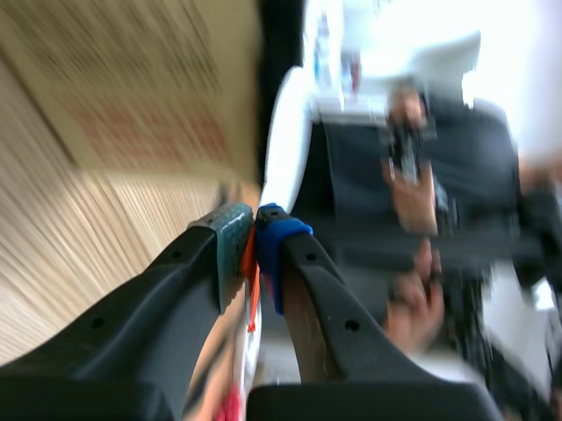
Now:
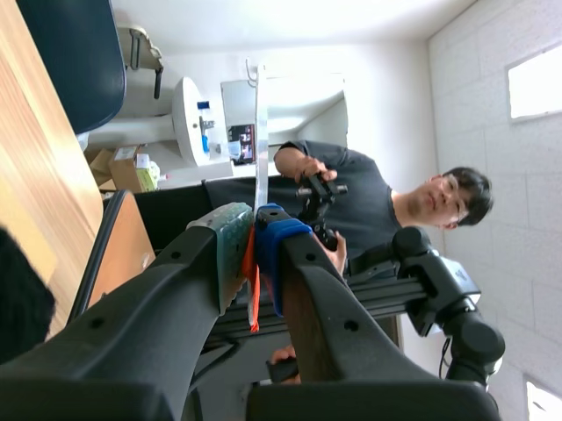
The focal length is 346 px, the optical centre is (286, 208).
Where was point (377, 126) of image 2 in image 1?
[510, 82]
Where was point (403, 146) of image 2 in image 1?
[536, 109]
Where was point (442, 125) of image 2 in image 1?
out of view
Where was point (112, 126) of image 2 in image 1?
hidden
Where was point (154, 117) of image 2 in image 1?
hidden
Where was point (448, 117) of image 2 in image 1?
out of view
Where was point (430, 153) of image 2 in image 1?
out of view
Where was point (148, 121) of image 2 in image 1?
hidden
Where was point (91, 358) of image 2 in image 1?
on the gripper
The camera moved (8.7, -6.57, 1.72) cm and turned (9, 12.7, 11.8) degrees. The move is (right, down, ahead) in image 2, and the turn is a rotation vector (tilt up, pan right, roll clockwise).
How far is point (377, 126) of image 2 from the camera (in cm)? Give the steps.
Same point in image 1: (510, 82)
Lens distortion: small
With the camera's turn undone = (510, 82) rotated by (-9, -12.7, -11.8) degrees = (386, 120)
Disparity in x = 386 - 377 = 9 px, too small to triangulate
Depth by eye ~ 254.2 cm
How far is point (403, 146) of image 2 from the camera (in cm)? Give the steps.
Same point in image 1: (536, 109)
Lens distortion: small
With the camera's turn undone = (536, 109) rotated by (-9, -12.7, -11.8) degrees = (412, 139)
Disparity in x = 412 - 403 = 9 px, too small to triangulate
Depth by eye ~ 256.9 cm
